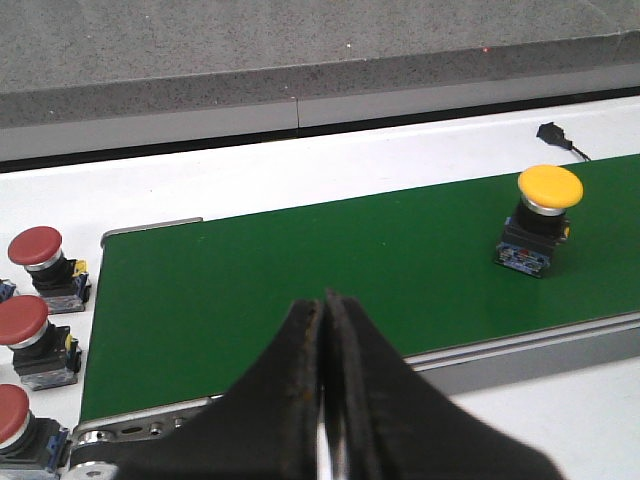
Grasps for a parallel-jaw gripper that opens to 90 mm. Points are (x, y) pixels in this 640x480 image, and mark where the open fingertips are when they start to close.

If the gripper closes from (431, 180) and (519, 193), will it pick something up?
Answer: No

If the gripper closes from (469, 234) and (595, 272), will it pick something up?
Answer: No

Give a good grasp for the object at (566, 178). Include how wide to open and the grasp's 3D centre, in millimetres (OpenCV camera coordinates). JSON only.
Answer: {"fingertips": [[492, 200], [585, 231]], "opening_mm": 61, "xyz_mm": [147, -1, 334]}

